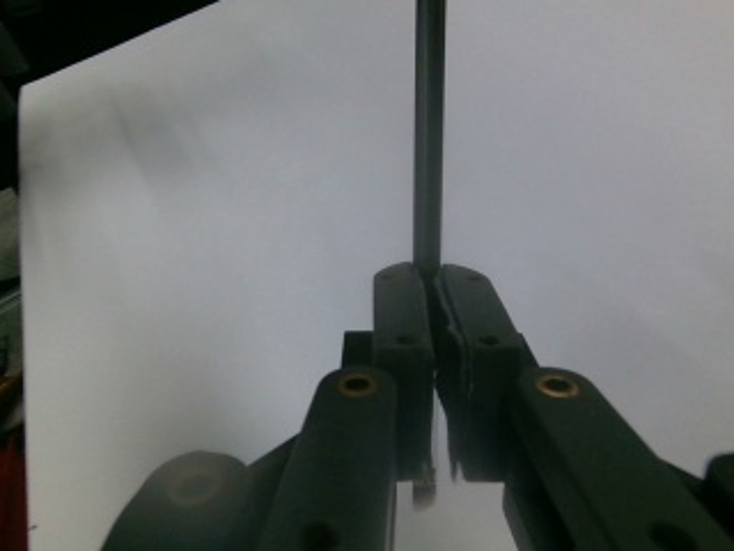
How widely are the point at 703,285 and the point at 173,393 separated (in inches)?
9.22

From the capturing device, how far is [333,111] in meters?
0.325

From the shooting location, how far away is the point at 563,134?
26.3 cm

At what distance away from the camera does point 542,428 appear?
6.1 centimetres

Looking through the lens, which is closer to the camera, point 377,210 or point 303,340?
point 303,340

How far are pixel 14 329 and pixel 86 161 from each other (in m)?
0.903

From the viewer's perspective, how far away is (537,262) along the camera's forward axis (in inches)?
8.76

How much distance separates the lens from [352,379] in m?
0.072

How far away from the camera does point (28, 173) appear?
1.214 ft

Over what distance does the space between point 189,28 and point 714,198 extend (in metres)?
0.432

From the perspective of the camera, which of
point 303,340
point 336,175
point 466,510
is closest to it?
point 466,510

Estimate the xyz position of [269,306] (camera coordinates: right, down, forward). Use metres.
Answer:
(-0.048, 0.015, 0.248)

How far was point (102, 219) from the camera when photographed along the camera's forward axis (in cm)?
31.9

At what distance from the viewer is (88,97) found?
0.416 metres

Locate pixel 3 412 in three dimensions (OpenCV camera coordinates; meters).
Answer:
(-0.263, 0.099, 0.367)

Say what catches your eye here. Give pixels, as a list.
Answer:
- rod (425, 138)

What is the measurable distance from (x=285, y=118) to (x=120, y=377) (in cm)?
19.0

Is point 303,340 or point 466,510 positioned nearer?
point 466,510
